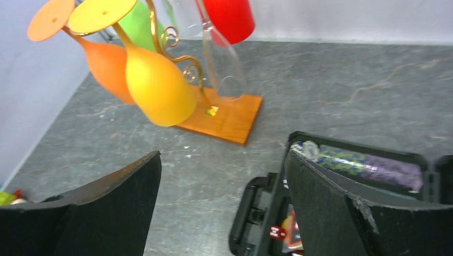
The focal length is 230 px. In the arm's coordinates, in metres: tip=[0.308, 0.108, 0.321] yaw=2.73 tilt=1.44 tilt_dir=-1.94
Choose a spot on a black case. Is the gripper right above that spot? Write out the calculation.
Black case: at (262, 213)
Spot straight below the gripper: (270, 222)
Offset right in the picture ≈ -0.015 m
Offset up in the picture ≈ 0.019 m
Picture right, in the arm's axes = (cos(yaw), sin(yaw)) = (cos(2.73), sin(2.73)) = (-0.916, 0.400)
Picture up, in the arm's axes = (-sin(yaw), cos(yaw)) = (-0.400, -0.916)
Move = offset right × picture right + offset up × picture up = -0.015 × (-0.916, 0.400) + 0.019 × (-0.400, -0.916) = (0.006, -0.023) m
Goal = tip + move = (0.308, 0.108) + (0.006, -0.023) = (0.314, 0.085) m
Length of the move = √(0.006² + (-0.023)²) = 0.024 m
Lined up (within 0.02 m)? 0.024 ≥ 0.02, so no
